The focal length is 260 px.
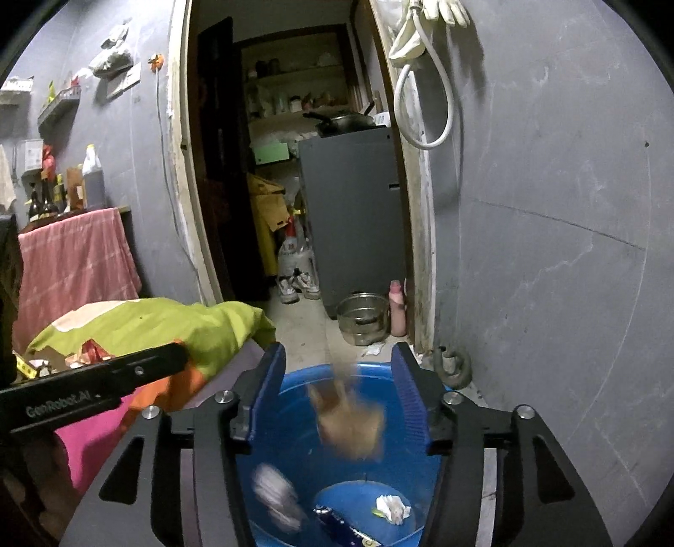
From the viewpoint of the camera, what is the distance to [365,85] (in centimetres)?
145.8

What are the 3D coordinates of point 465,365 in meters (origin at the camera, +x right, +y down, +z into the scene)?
(0.435, 0.283, 0.748)

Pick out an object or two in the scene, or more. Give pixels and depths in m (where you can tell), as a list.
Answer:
- crumpled white tissue (392, 507)
- steel pot (362, 318): 0.984 m
- pink bottle (397, 309): 1.006 m
- grey cabinet (354, 211): 1.070 m
- blue wrapper (337, 524)

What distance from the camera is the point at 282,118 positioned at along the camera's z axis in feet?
5.46

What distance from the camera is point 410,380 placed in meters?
0.09

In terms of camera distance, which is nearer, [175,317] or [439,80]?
[175,317]

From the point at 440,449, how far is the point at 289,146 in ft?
6.37

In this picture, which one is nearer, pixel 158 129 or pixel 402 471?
pixel 402 471

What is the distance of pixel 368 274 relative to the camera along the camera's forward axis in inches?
45.97

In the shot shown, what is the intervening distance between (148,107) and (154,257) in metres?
0.52

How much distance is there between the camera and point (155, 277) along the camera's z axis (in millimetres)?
736

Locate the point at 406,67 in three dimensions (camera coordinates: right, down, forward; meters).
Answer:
(0.181, -0.536, 0.468)

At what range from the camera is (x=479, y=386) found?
0.69 metres

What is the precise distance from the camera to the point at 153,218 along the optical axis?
67.3cm

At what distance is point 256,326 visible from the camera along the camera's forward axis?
31.6 cm

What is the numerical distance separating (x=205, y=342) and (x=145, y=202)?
2.348ft

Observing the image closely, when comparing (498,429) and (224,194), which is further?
(224,194)

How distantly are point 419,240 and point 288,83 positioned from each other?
173.6 cm
